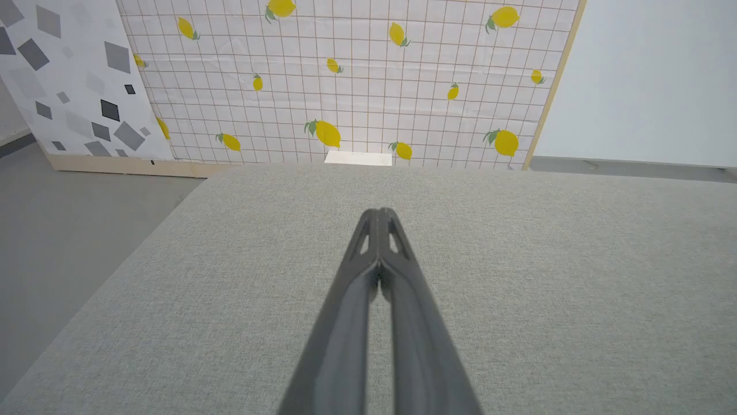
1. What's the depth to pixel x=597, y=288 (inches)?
10
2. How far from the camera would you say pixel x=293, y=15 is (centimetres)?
77
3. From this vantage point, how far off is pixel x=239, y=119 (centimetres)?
95
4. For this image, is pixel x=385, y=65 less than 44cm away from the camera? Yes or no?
no
